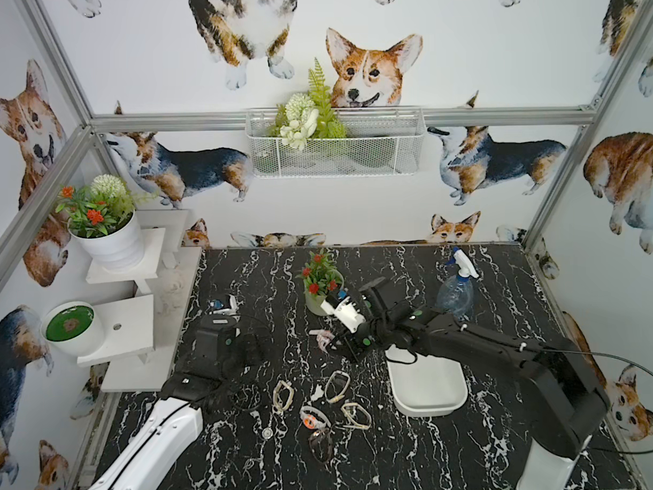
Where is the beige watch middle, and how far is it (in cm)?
(336, 385), 94.8 cm
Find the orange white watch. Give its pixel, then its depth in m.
(312, 419), 0.868 m
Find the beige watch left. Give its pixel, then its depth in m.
(276, 402), 0.916 m
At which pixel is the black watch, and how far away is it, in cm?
(321, 441), 86.7 cm
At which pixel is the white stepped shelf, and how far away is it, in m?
(129, 333), 0.860 m
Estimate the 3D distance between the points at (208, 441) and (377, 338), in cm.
44.0
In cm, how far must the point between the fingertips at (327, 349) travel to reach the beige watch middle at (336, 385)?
12.2
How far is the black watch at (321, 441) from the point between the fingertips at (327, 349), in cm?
20.0
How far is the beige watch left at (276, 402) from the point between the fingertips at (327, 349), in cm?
17.7
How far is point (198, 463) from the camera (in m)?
0.841
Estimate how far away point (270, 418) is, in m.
0.899
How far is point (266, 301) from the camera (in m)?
1.114
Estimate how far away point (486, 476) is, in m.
0.821
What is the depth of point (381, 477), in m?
0.818
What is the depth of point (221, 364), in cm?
62.9
